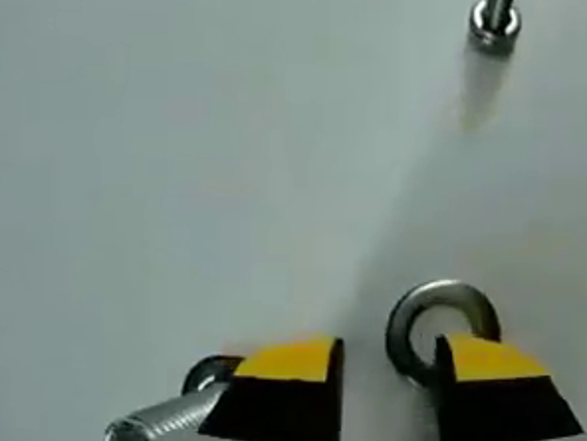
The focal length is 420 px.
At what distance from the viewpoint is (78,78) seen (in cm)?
19.2

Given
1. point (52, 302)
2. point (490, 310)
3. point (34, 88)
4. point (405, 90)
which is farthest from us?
point (34, 88)

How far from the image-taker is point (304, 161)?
148 millimetres

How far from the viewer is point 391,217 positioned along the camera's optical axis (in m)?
0.136

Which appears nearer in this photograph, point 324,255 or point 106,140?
point 324,255

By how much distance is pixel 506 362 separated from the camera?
3.30 inches

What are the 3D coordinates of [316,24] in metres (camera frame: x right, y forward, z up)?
(0.007, 0.159, 0.079)

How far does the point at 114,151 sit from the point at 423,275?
13.8 cm

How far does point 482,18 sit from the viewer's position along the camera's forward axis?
0.417 ft

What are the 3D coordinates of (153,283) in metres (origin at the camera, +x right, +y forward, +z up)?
(-0.055, 0.156, -0.025)

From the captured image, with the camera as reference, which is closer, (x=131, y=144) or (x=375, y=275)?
(x=375, y=275)

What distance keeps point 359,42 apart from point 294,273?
0.297 feet

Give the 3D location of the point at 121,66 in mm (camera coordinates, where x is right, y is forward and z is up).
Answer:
(-87, 184, 70)

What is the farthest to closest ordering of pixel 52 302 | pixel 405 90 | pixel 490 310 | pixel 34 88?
pixel 34 88, pixel 52 302, pixel 405 90, pixel 490 310

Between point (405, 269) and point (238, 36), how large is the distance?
0.385 feet

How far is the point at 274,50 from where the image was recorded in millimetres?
162

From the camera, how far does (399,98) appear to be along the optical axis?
14.3 centimetres

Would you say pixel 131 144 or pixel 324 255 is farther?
pixel 131 144

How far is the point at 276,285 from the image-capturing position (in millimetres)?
143

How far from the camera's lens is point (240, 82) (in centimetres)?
16.2

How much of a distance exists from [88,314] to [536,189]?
18.2 cm

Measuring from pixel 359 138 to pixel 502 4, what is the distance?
0.068 meters

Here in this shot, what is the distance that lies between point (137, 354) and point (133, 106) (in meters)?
0.105
